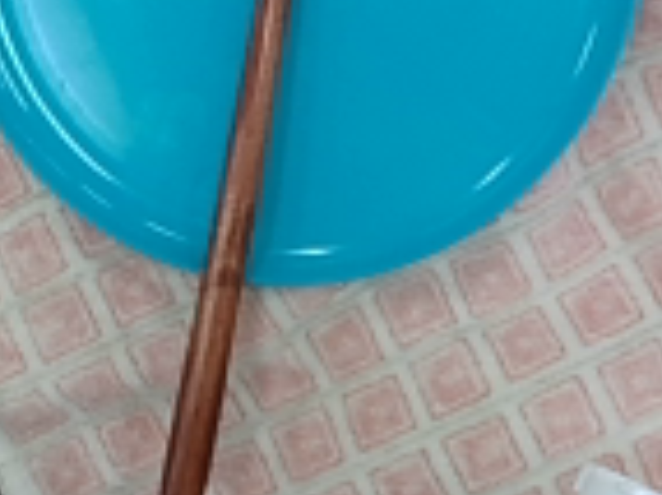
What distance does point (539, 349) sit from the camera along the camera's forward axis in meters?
0.376

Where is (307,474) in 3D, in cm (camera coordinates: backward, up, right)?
(-38.8, -6.3, -0.6)

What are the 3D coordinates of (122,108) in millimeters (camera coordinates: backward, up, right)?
(-369, 36, -54)

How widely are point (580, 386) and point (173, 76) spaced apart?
0.438 ft

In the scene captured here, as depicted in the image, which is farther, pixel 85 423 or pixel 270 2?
pixel 85 423

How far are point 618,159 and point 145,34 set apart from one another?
0.415 feet

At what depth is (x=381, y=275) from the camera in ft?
1.255

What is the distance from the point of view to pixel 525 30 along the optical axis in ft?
1.181

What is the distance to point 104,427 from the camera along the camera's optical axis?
0.391m

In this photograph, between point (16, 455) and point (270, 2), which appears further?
point (16, 455)

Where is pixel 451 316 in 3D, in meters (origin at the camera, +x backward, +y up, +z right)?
(-0.380, -0.019, 0.032)

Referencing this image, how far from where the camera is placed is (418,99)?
364mm

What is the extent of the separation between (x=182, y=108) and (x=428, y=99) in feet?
0.207

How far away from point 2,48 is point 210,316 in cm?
8.7

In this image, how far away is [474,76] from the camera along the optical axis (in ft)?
1.189

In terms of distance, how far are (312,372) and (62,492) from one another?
80 millimetres

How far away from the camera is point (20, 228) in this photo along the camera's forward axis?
0.388 meters

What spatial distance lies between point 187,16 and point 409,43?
0.057 meters

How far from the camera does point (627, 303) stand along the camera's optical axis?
1.241ft

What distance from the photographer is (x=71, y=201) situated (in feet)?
1.210
